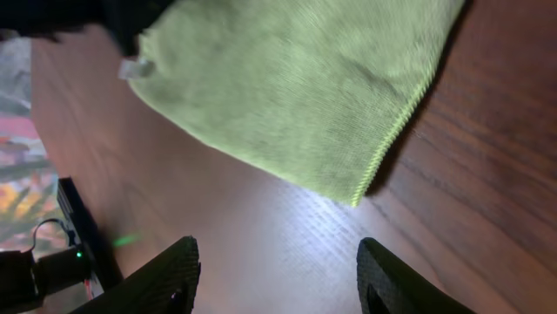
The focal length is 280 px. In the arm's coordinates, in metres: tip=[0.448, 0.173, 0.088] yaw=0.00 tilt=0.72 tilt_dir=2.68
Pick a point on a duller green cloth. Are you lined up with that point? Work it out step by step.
Duller green cloth: pixel (289, 78)
Spot straight below the gripper: (376, 196)
Offset right in the picture ≈ -0.063 m
Offset up in the picture ≈ 0.075 m
Picture right, in the arm's axes = (cos(yaw), sin(yaw)) = (cos(0.00), sin(0.00)) = (1.000, 0.000)
Picture up, in the arm's axes = (-sin(yaw), cos(yaw)) = (0.000, 1.000)
Move = offset right × picture right + offset up × picture up = -0.063 × (1.000, 0.000) + 0.075 × (0.000, 1.000) = (-0.063, 0.075) m
New position = tip + move = (0.448, 0.173) + (-0.063, 0.075) = (0.385, 0.248) m
Distance to move = √((-0.063)² + 0.075²) = 0.098 m
Lined up (within 0.02 m)? 0.098 ≥ 0.02, so no
